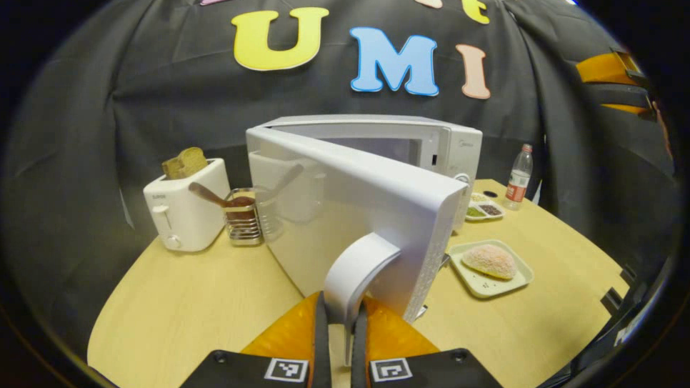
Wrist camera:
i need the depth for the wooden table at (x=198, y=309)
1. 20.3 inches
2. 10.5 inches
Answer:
2.
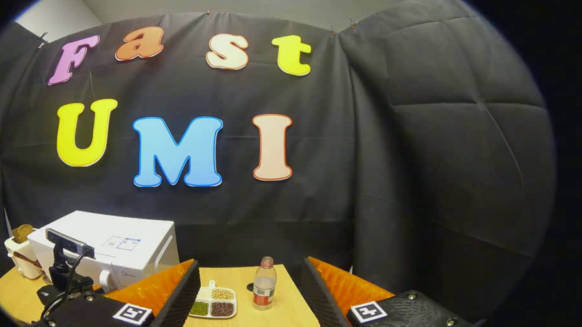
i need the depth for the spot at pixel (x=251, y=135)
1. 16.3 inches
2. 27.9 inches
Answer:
2.
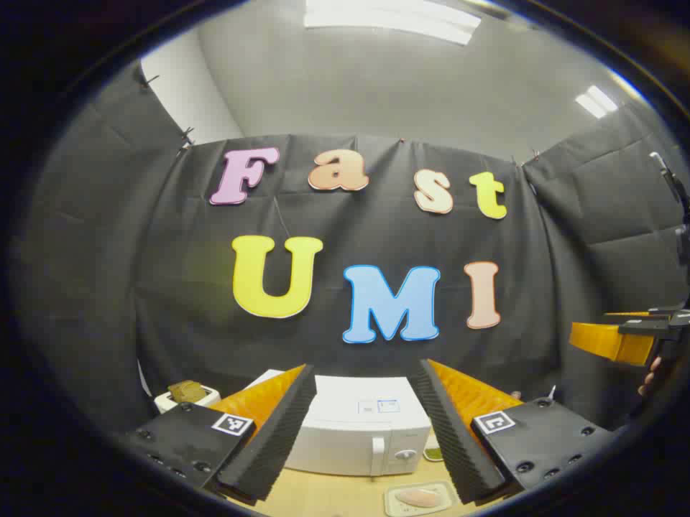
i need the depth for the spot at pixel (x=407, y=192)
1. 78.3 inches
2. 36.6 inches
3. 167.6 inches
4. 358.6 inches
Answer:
2.
